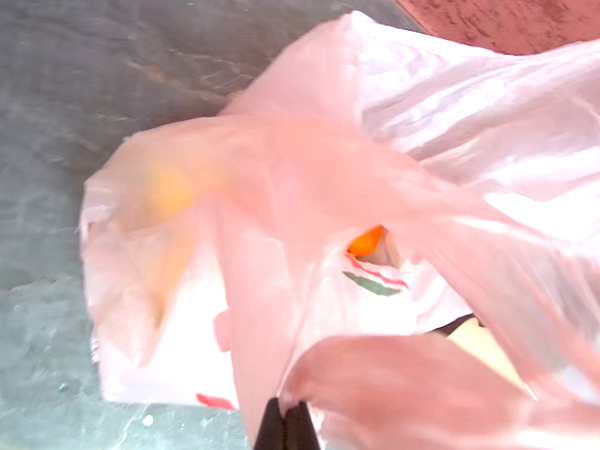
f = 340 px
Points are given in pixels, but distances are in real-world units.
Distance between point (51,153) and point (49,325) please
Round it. 12 centimetres
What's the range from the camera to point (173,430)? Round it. 27 centimetres
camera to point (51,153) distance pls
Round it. 25 centimetres
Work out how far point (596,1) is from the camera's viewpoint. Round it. 47 centimetres
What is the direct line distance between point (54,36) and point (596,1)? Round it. 63 centimetres
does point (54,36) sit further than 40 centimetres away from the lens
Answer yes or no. no
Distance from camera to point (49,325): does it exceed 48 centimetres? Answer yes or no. no
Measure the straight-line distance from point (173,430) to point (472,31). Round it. 63 centimetres
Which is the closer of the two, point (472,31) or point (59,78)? point (59,78)
